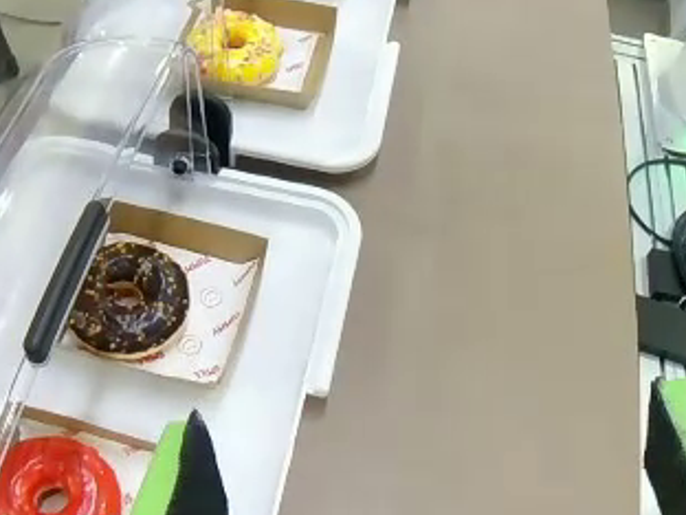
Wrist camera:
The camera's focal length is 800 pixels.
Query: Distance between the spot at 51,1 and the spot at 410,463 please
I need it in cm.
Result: roughly 200.7 centimetres
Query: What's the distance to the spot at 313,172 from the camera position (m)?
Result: Depth: 0.696 metres.
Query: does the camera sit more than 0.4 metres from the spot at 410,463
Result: yes
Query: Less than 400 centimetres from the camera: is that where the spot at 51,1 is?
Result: yes
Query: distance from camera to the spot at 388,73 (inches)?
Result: Roughly 29.1 inches from the viewpoint.
